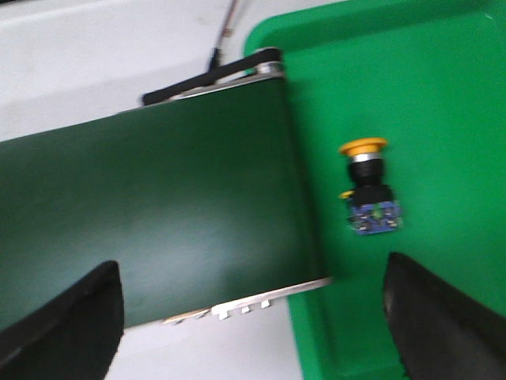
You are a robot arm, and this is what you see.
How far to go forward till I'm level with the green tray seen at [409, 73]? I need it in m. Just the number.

0.278

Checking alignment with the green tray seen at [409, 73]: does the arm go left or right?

right

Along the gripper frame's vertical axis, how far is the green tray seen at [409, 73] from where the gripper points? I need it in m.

0.037 up

